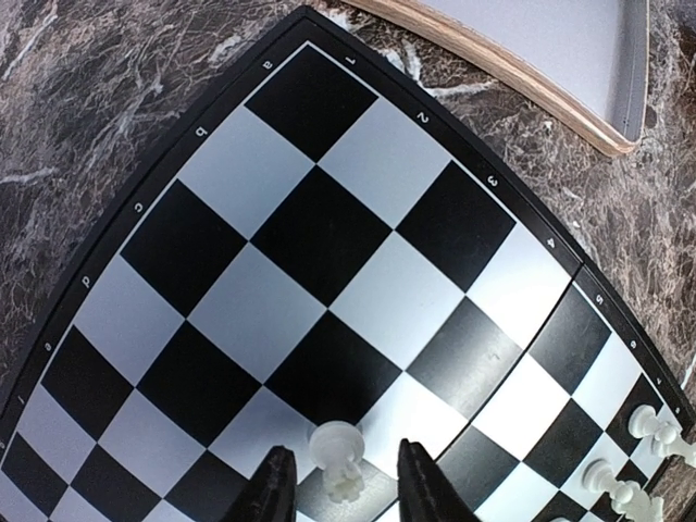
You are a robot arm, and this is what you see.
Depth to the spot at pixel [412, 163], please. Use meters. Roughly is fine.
0.12 meters
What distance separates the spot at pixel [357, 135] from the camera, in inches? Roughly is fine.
4 inches
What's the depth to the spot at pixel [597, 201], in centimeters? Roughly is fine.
14 centimeters
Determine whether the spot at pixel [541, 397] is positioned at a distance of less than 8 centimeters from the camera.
nope
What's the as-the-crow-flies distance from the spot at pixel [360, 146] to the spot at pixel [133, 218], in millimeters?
77 millimeters
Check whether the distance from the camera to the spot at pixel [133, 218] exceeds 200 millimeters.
nope
